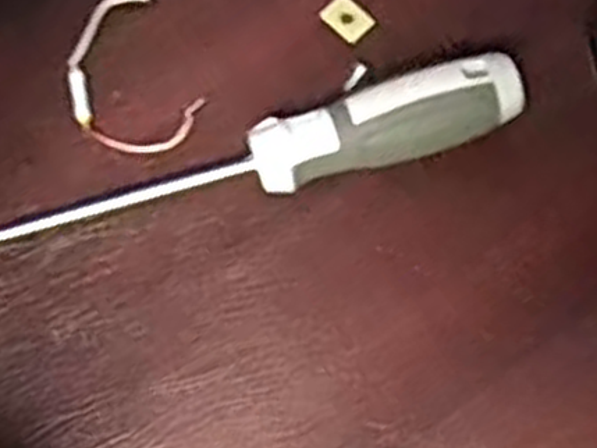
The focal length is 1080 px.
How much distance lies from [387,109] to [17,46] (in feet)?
0.42

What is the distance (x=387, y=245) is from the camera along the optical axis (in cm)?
34.7

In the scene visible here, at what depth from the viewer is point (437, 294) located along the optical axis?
344 mm

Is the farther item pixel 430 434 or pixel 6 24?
pixel 6 24

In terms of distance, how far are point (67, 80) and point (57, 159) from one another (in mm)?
27

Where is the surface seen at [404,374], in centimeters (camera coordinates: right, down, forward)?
(3.3, 4.8, 33.8)

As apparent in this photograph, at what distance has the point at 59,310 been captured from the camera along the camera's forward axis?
0.34 metres

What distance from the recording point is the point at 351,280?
0.34 meters

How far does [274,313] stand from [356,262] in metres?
0.03

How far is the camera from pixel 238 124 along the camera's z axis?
1.172 feet

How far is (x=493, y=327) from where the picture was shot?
342mm

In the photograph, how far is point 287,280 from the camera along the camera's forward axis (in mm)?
343

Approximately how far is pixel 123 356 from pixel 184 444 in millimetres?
34

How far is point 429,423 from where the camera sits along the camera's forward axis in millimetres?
332

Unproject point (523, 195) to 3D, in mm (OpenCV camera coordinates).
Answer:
(72, -9, 345)

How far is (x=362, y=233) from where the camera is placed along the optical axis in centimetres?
34.8

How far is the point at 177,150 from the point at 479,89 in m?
0.10

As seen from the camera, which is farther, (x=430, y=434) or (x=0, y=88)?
(x=0, y=88)

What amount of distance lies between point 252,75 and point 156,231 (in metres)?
0.06

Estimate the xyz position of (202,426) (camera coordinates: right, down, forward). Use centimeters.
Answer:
(-3.0, 6.3, 33.2)
